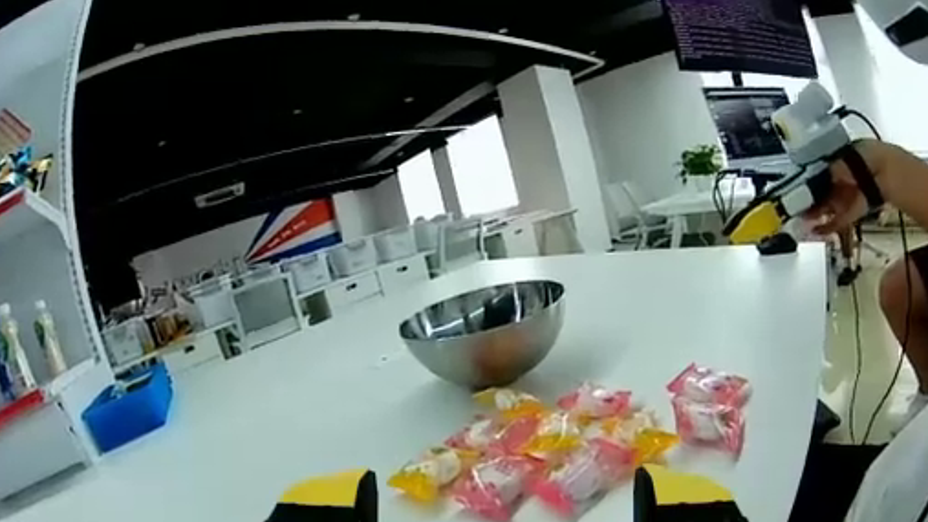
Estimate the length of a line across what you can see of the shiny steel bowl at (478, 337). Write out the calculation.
Physical size ≈ 15.9 cm
Opposite edges: (415, 356), (562, 319)
Apparent size = √((562 − 415)² + (356 − 319)²) = 152 px
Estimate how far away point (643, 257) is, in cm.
90.9
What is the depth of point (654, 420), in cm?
27.3
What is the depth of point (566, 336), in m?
0.542
